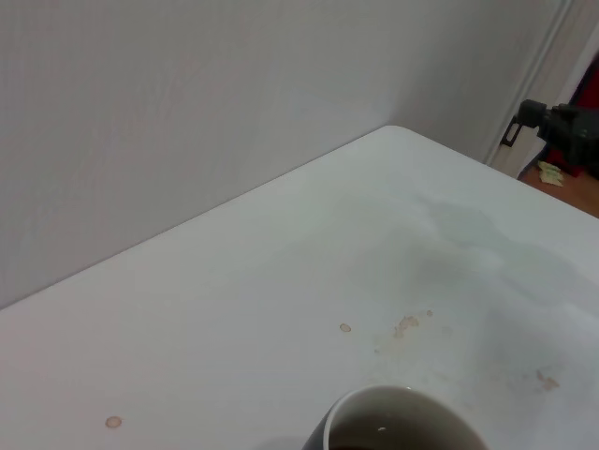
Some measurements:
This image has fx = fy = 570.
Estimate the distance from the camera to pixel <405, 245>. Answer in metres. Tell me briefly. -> 0.545 m, roughly.
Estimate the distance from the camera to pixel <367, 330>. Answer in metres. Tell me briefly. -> 0.437 m, roughly.
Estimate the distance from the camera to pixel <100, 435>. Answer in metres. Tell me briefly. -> 0.320 m, roughly.
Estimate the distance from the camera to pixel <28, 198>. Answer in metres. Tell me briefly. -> 0.348 m, roughly.
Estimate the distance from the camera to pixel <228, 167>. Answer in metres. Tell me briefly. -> 0.510 m, roughly.
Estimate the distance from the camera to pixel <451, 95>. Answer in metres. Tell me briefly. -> 0.969 m, roughly.
